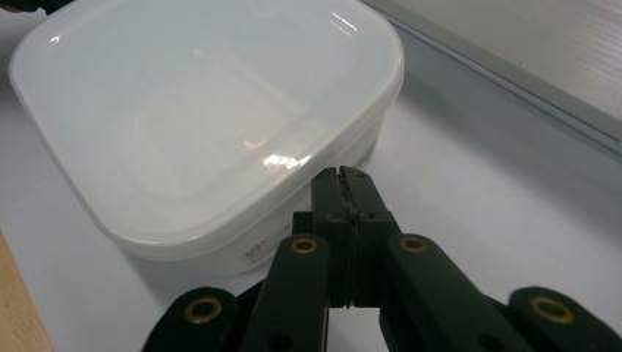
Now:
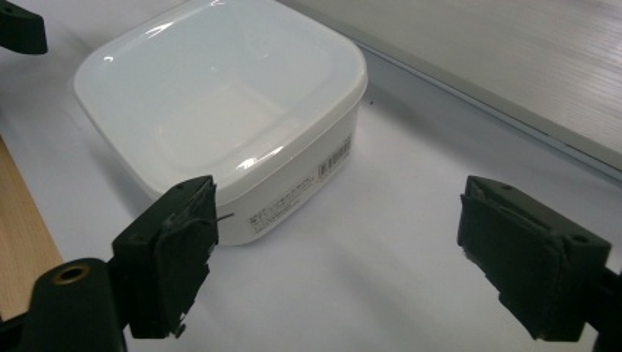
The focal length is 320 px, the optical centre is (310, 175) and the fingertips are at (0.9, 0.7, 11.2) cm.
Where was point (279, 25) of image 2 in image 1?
out of view
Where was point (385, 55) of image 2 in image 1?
[410, 28]
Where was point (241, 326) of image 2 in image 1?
out of view
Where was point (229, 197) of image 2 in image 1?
[228, 237]
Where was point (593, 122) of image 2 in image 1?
out of view
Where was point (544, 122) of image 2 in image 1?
[613, 123]
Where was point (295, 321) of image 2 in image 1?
out of view
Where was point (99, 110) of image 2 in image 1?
[43, 111]
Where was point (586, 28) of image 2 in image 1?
out of view
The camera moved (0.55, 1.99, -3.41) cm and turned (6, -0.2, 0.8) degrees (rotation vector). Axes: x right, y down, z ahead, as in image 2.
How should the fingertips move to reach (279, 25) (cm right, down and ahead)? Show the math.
Match in image 1: out of view, so can't triangulate
Depth ≈ 16.4 cm
Right of the camera = (x - centre x) × depth / focal length = (279 - 310) × 16.4 / 320 = -1.6 cm
Down from the camera = (y - centre y) × depth / focal length = (25 - 175) × 16.4 / 320 = -7.7 cm
Offset = (right, down, depth) - fingertips = (-1.6, -7.7, 16.4) - (0.9, 0.7, 11.2) = (-2.5, -8.4, 5.2) cm
Would closing now pinch that exact spot? no
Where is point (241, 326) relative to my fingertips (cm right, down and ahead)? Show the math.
Match in image 1: out of view, so can't triangulate
Depth ≈ 14.9 cm
Right of the camera = (x - centre x) × depth / focal length = (241 - 310) × 14.9 / 320 = -3.2 cm
Down from the camera = (y - centre y) × depth / focal length = (326 - 175) × 14.9 / 320 = 7.0 cm
Offset = (right, down, depth) - fingertips = (-3.2, 7.0, 14.9) - (0.9, 0.7, 11.2) = (-4.1, 6.3, 3.7) cm
Would closing now pinch that exact spot? no
